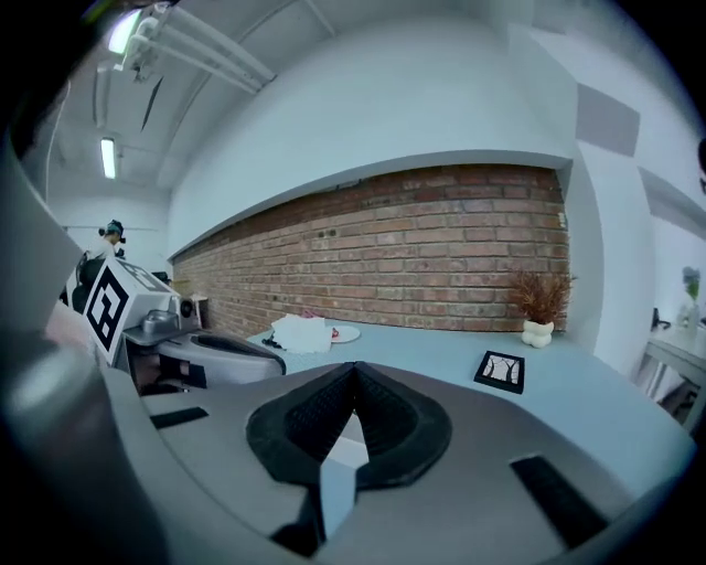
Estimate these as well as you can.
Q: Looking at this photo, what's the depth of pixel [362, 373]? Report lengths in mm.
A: approximately 98mm
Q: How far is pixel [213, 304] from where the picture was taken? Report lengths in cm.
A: approximately 154.1cm
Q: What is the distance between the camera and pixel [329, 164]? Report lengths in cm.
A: approximately 65.9cm
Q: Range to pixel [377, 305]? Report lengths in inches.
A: approximately 29.4in
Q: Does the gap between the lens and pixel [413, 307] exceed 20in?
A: yep
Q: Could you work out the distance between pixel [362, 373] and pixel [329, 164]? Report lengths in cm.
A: approximately 81.6cm
